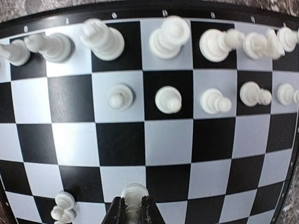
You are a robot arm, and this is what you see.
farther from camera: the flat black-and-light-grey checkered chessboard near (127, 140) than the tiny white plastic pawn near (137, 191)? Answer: Yep
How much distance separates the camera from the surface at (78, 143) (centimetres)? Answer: The depth is 12.3 centimetres.
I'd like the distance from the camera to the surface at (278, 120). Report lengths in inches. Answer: About 5.0 inches.
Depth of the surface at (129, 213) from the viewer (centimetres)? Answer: About 7.7 centimetres from the camera.
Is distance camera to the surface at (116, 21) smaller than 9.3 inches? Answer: Yep
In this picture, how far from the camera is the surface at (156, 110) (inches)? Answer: Somewhere near 4.8 inches.
